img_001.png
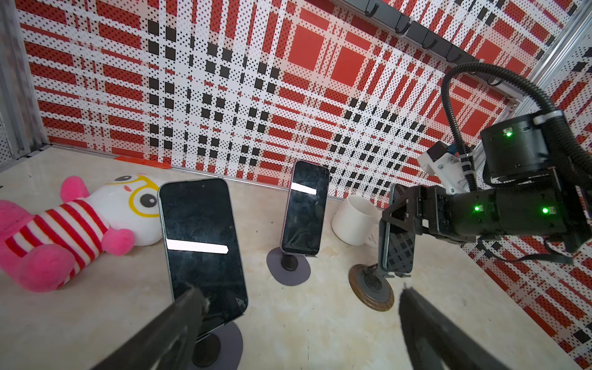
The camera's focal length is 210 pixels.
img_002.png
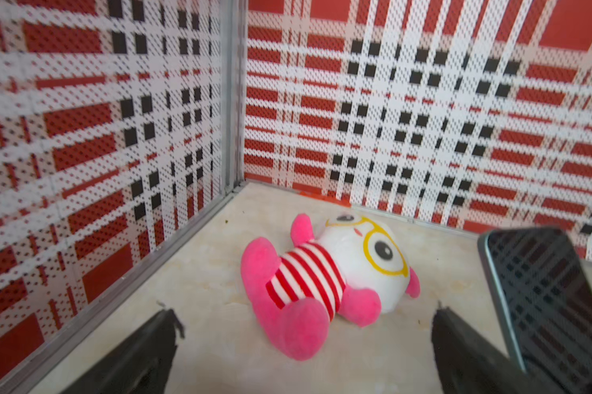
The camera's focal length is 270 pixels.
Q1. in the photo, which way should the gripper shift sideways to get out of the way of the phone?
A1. left

